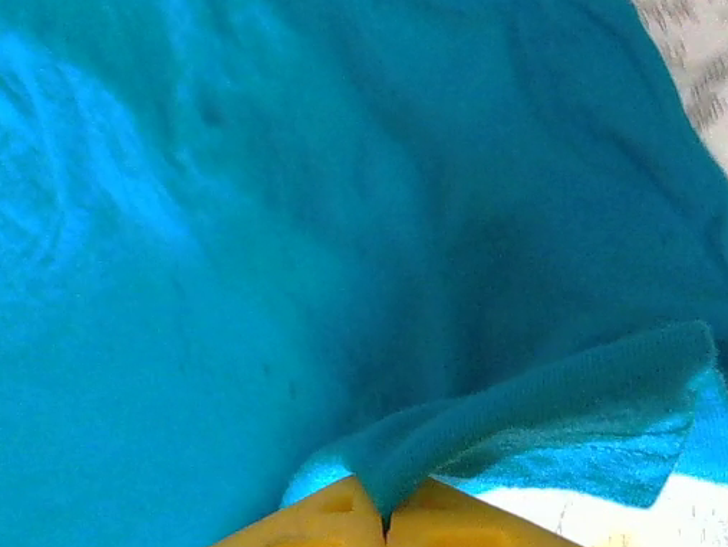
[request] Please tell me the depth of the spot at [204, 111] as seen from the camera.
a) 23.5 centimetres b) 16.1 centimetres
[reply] a) 23.5 centimetres
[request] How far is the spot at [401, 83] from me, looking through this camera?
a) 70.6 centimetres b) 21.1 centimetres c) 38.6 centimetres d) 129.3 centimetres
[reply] b) 21.1 centimetres
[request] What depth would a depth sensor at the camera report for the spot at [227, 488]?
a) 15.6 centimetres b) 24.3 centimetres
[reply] b) 24.3 centimetres
